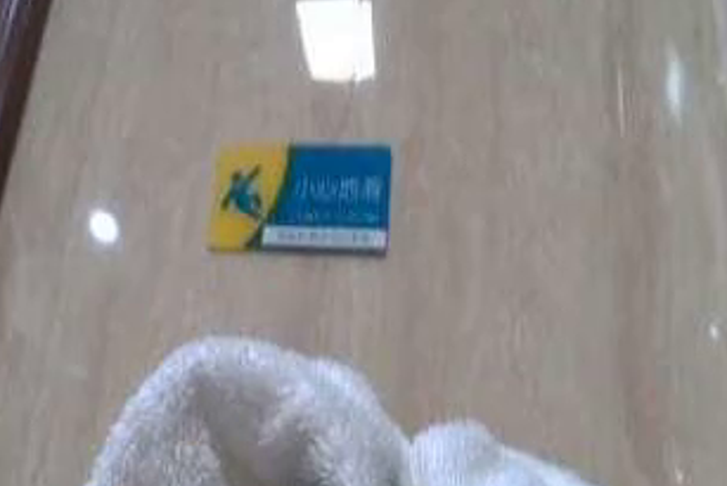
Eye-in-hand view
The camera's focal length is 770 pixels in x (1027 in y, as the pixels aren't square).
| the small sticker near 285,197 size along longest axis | 11.0 centimeters. |
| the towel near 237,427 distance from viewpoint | 21.4 centimeters. |
